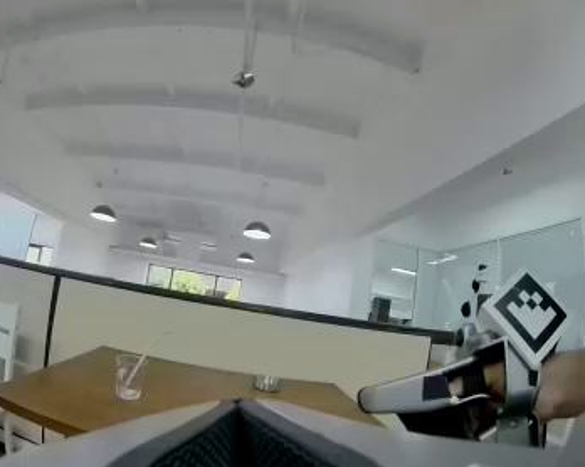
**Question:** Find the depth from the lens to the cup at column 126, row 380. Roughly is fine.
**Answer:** 0.45 metres or so.

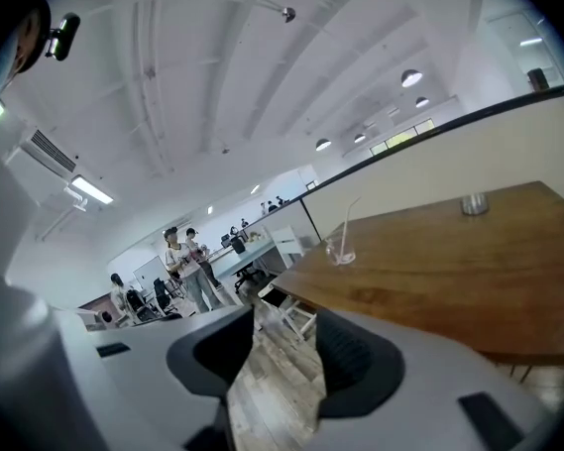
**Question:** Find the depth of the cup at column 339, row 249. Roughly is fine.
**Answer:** 0.46 metres or so.

